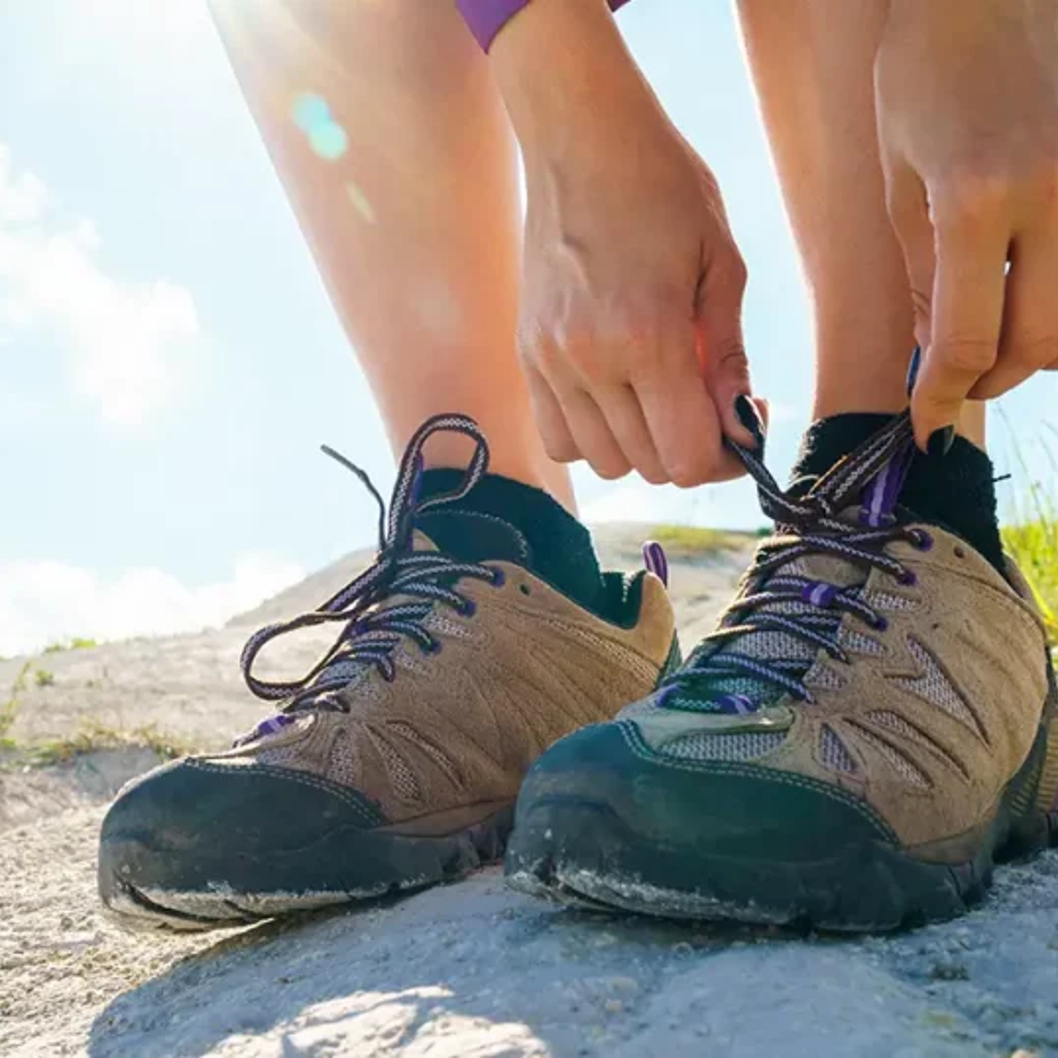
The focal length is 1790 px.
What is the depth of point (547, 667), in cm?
76.2
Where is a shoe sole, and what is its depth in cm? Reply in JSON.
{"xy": [815, 881], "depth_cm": 58.7}
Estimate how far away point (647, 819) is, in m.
0.585
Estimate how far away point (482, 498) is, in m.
0.789
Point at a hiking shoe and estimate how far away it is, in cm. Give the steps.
Pixel: (826, 734)
Edges: (529, 891), (1039, 620)
Size in pixels = √((1039 - 529)² + (891 - 620)²) = 578 px
Real size ≈ 20.3 cm
Depth = focal length × real size / size in pixels = 1790 × 20.3 / 578 = 62.9 cm
